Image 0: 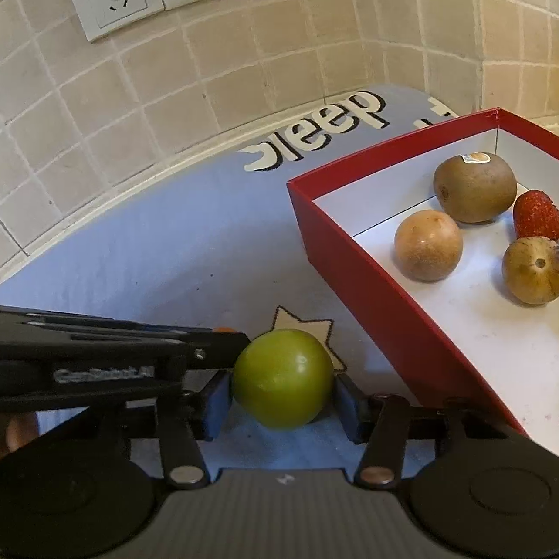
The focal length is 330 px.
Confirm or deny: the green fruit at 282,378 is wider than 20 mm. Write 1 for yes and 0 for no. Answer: 1
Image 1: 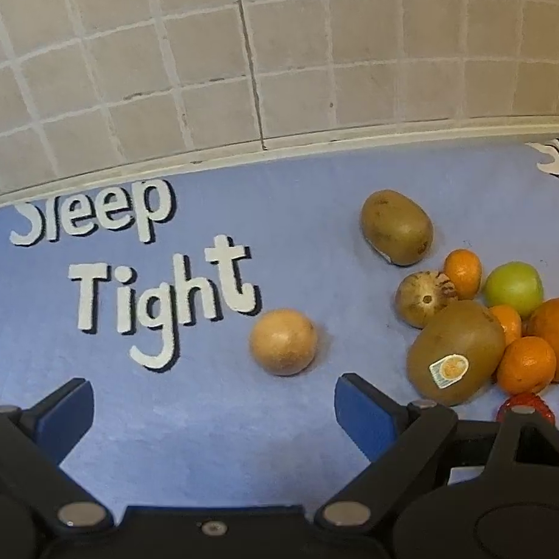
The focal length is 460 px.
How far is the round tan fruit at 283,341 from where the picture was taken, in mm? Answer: About 289 mm from the camera.
